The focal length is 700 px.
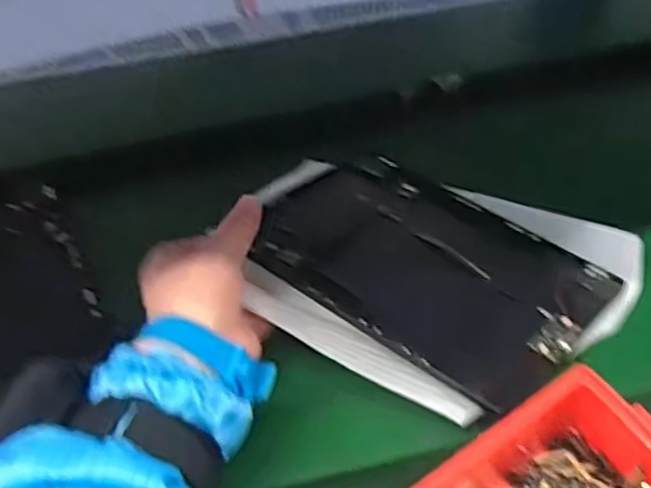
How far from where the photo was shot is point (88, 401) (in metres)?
0.36

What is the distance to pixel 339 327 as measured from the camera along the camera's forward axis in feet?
1.40

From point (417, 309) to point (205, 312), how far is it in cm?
12.7

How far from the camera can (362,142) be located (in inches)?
23.05

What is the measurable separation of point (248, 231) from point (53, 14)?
1.167 ft

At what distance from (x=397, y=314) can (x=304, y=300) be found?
5.7cm

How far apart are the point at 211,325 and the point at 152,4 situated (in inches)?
18.42

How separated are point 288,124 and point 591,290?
0.27 meters

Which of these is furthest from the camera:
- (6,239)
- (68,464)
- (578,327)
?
(6,239)

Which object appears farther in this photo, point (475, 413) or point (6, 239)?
point (6, 239)

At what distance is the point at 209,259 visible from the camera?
412mm

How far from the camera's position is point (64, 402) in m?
0.37

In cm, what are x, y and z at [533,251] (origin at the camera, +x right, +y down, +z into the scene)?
(14.7, 0.5, 48.3)

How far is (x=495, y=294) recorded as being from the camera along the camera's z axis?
1.468ft

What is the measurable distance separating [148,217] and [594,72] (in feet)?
1.28

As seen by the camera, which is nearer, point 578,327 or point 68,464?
point 68,464

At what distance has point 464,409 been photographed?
1.268ft

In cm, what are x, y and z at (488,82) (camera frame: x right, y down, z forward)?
(14.3, -13.5, 61.4)

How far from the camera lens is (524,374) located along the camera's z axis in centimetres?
39.4

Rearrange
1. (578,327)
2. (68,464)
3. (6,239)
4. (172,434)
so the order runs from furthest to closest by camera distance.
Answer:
(6,239) → (578,327) → (172,434) → (68,464)

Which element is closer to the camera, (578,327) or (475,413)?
(475,413)

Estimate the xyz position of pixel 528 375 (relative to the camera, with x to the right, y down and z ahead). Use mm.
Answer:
(119, 77, 394)

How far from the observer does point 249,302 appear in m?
0.42
